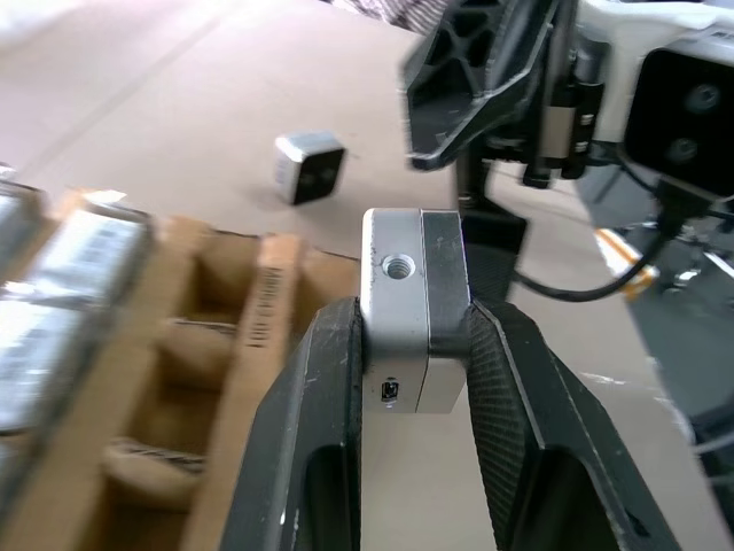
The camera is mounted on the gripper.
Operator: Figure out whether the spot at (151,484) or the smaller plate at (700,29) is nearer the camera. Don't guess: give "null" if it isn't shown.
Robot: null
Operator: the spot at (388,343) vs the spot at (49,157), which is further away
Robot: I think the spot at (49,157).
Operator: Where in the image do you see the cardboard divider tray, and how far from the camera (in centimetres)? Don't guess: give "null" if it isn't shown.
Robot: (219,346), 15.8 cm
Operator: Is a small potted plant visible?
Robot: No.
